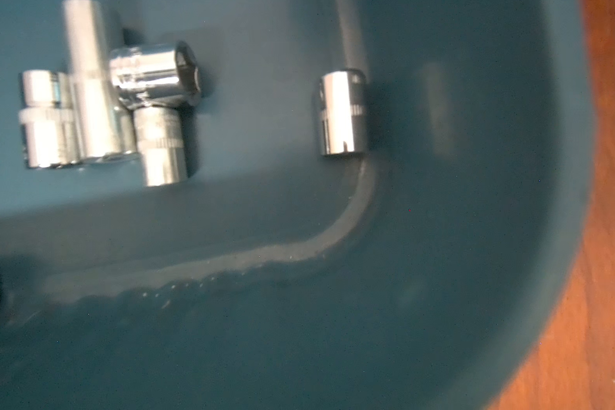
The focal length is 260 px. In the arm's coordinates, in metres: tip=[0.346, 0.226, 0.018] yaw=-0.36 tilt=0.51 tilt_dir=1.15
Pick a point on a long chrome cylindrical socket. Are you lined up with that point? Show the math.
Long chrome cylindrical socket: at (93, 36)
Going straight down, the gripper lands at: (315, 323)
Error right in the picture ≈ -0.076 m
Error up in the picture ≈ 0.092 m
Picture right, in the arm's axes = (cos(yaw), sin(yaw)) = (cos(-0.36), sin(-0.36)) = (0.936, -0.352)
Picture up, in the arm's axes = (-sin(yaw), cos(yaw)) = (0.352, 0.936)
Move = error right × picture right + error up × picture up = -0.076 × (0.936, -0.352) + 0.092 × (0.352, 0.936) = (-0.039, 0.113) m
New position = tip + move = (0.346, 0.226) + (-0.039, 0.113) = (0.307, 0.339) m
Length of the move = √((-0.039)² + 0.113²) = 0.120 m
Lined up (within 0.02 m)? 0.120 ≥ 0.02, so no
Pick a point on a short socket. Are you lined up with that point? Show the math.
Short socket: at (155, 77)
Going straight down, the gripper lands at: (315, 323)
Error right in the picture ≈ -0.053 m
Error up in the picture ≈ 0.079 m
Picture right, in the arm's axes = (cos(yaw), sin(yaw)) = (cos(-0.36), sin(-0.36)) = (0.936, -0.352)
Picture up, in the arm's axes = (-sin(yaw), cos(yaw)) = (0.352, 0.936)
Move = error right × picture right + error up × picture up = -0.053 × (0.936, -0.352) + 0.079 × (0.352, 0.936) = (-0.022, 0.093) m
New position = tip + move = (0.346, 0.226) + (-0.022, 0.093) = (0.324, 0.319) m
Length of the move = √((-0.022)² + 0.093²) = 0.096 m
Lined up (within 0.02 m)? 0.096 ≥ 0.02, so no
